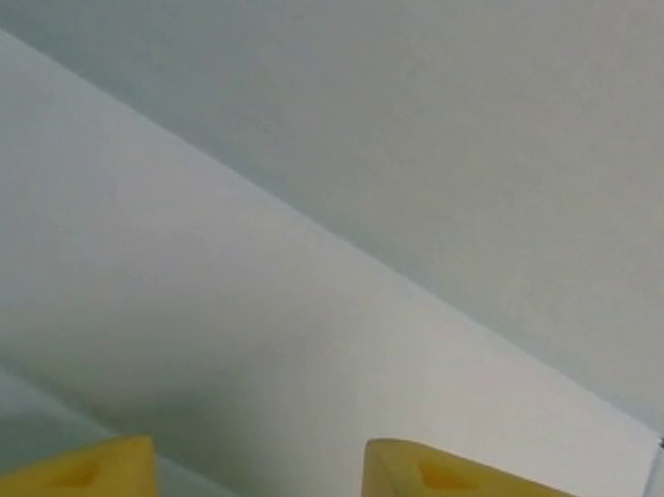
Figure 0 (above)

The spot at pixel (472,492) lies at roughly 7.9 centimetres from the camera.
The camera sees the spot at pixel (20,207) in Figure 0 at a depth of 10.1 centimetres.
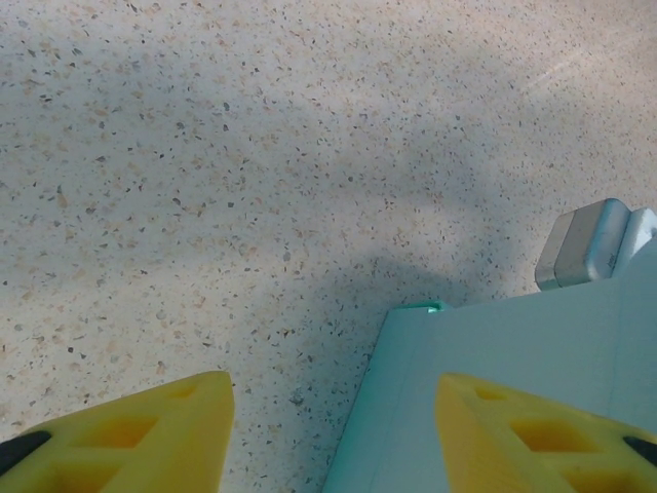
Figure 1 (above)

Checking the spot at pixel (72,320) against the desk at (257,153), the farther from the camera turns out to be the desk at (257,153).
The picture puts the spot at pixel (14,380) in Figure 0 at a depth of 9.6 centimetres.
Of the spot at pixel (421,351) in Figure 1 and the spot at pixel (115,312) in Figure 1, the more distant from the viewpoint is the spot at pixel (421,351) in Figure 1.
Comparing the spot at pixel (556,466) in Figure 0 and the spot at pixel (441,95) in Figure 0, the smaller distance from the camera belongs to the spot at pixel (441,95) in Figure 0.
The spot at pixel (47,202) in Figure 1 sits 16.4 centimetres from the camera.
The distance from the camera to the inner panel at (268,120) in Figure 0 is 11.2 centimetres.
